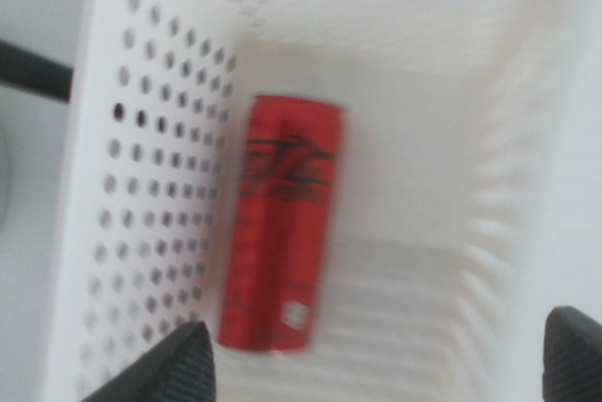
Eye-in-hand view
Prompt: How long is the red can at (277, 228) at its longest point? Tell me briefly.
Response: The physical length of the red can at (277, 228) comes to roughly 0.126 m.

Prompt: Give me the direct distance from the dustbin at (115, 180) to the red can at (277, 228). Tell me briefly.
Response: The estimated distance from the red can at (277, 228) to the dustbin at (115, 180) is 0.075 m.

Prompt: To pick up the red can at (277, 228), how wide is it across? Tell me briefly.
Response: The estimated width of the red can at (277, 228) is 0.046 m.

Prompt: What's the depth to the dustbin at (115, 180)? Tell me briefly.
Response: The camera is separated from the dustbin at (115, 180) by 0.232 m.

